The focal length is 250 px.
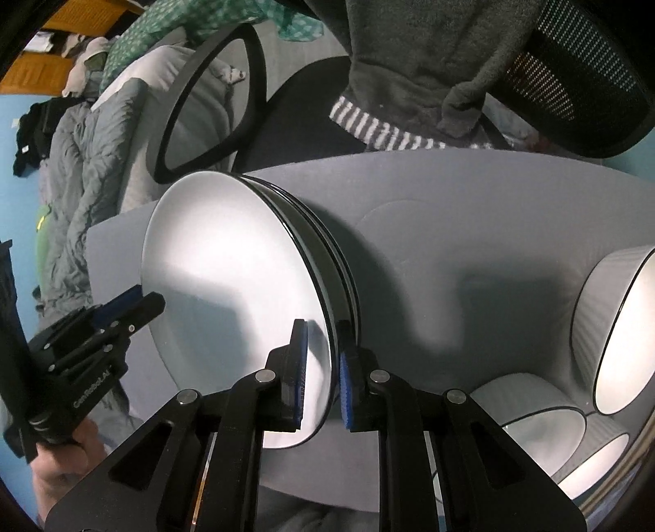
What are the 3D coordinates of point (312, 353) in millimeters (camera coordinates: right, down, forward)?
(-2, 44, 119)

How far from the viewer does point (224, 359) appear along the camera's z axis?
159 mm

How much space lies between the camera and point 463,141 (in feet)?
0.873

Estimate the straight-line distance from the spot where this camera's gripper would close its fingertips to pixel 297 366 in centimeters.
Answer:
4.9

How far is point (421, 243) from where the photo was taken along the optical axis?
0.138 meters

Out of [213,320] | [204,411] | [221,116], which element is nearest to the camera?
[204,411]

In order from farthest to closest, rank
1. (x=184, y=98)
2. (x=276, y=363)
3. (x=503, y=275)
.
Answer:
(x=184, y=98)
(x=503, y=275)
(x=276, y=363)

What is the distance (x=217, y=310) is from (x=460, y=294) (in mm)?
158

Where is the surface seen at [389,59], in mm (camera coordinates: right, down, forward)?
(92, -265, 233)

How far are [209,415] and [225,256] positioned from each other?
0.109 meters

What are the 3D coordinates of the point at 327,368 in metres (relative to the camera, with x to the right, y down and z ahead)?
(0.004, 0.048, 0.109)

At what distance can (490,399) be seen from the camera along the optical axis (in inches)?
5.19

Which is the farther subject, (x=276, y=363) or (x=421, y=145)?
(x=421, y=145)

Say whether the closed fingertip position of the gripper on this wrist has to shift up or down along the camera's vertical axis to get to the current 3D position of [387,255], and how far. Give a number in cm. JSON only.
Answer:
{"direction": "up", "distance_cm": 4.2}

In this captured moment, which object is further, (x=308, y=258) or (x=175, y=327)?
(x=175, y=327)

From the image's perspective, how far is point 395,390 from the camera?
0.066 m

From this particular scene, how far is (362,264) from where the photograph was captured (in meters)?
0.152

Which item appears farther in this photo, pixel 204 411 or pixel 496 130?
pixel 496 130

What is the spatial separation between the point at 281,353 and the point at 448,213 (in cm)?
11.6

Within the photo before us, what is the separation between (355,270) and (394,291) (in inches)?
1.09

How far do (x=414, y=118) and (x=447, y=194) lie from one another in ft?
0.770

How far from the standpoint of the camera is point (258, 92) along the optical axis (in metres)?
0.354

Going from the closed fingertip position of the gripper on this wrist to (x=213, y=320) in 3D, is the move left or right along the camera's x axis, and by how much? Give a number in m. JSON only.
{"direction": "left", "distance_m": 0.073}

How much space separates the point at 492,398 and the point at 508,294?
0.264ft

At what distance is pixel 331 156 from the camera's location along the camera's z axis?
348 millimetres

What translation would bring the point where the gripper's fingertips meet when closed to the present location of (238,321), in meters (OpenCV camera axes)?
(-0.053, 0.001, 0.028)

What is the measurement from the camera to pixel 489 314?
0.425 ft
